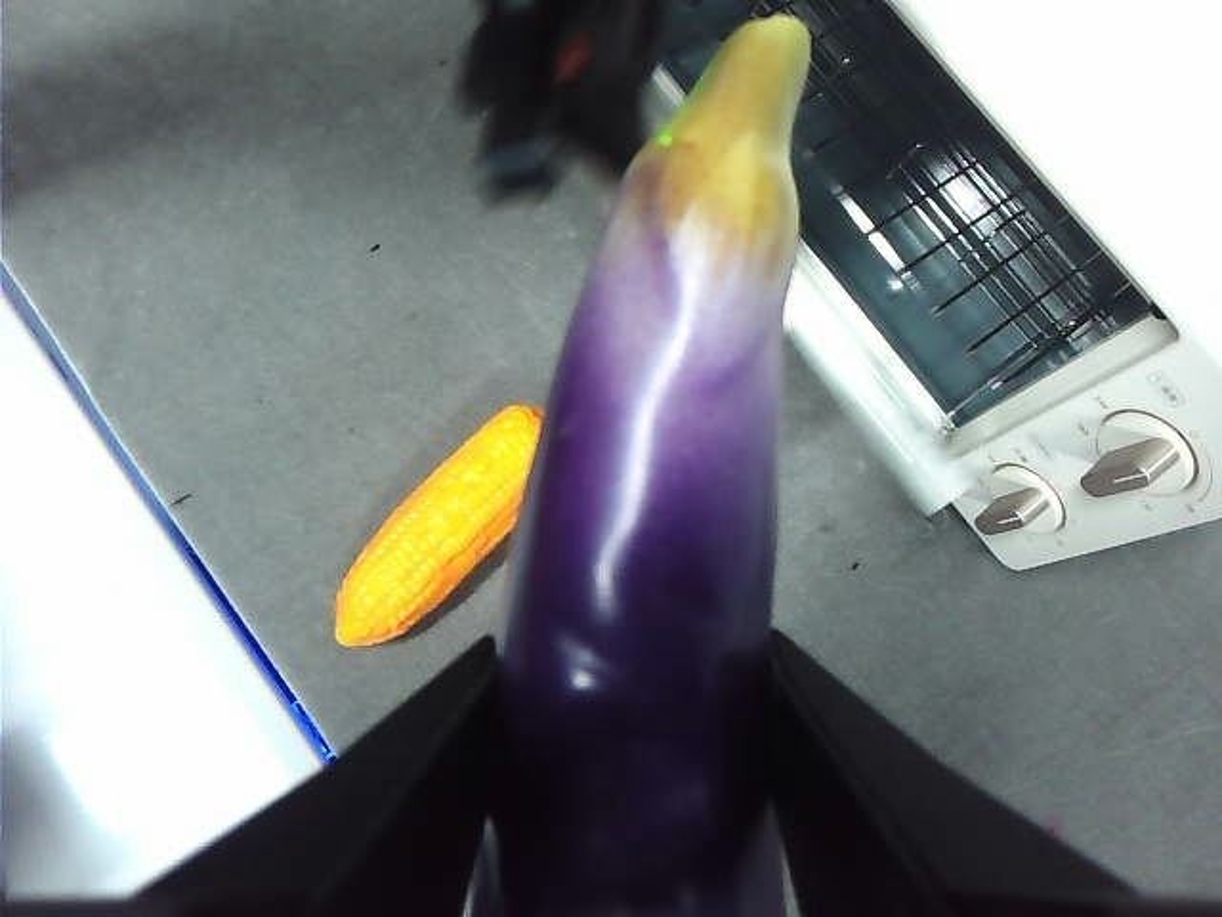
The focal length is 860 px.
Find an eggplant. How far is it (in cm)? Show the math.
Location: (659, 514)
Endpoints: (537, 459), (775, 473)
Size in the image = √((775 - 537)² + (473 - 459)²) = 238 px
Real size ≈ 2.9 cm
Depth = focal length · real size / size in the image = 860 · 2.9 / 238 = 10.5 cm
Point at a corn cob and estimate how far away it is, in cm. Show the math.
Location: (440, 526)
Endpoints: (408, 494), (478, 565)
Size in the image = √((478 - 408)² + (565 - 494)²) = 100 px
Real size ≈ 4.6 cm
Depth = focal length · real size / size in the image = 860 · 4.6 / 100 = 39.6 cm
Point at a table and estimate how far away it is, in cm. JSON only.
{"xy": [249, 249], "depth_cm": 44.6}
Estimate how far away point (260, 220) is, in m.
0.451
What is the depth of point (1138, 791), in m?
0.442
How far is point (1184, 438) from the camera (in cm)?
29.9
